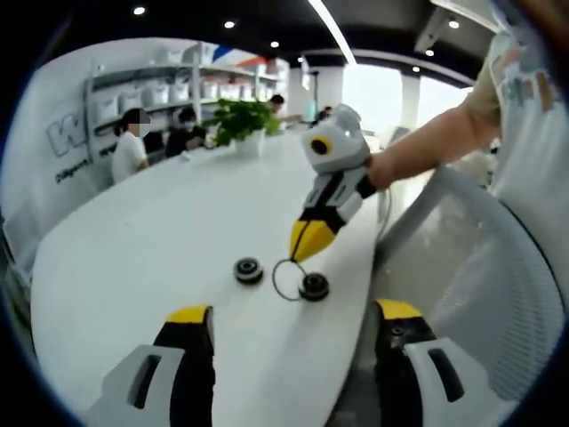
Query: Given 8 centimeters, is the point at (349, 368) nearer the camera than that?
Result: no
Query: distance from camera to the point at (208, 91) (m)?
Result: 2.067
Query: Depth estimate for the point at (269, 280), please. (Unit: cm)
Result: 26.5
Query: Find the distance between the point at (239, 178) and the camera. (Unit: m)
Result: 0.621
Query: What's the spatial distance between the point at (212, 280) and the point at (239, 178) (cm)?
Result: 43.3
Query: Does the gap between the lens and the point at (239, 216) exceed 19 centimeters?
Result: yes
